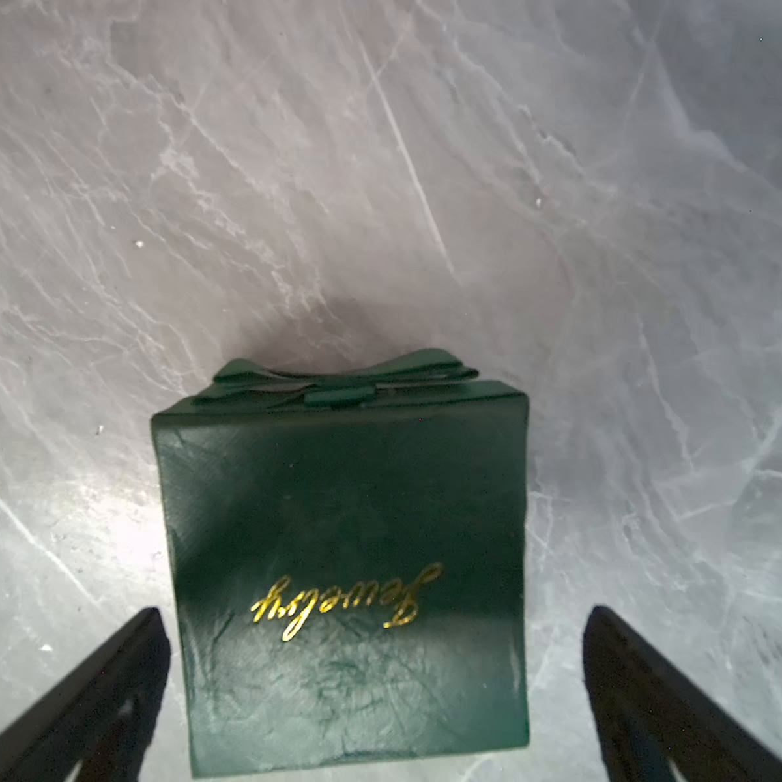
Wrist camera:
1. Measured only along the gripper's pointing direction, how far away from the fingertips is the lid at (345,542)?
About 0.008 m.
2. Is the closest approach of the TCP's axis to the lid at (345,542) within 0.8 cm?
nope
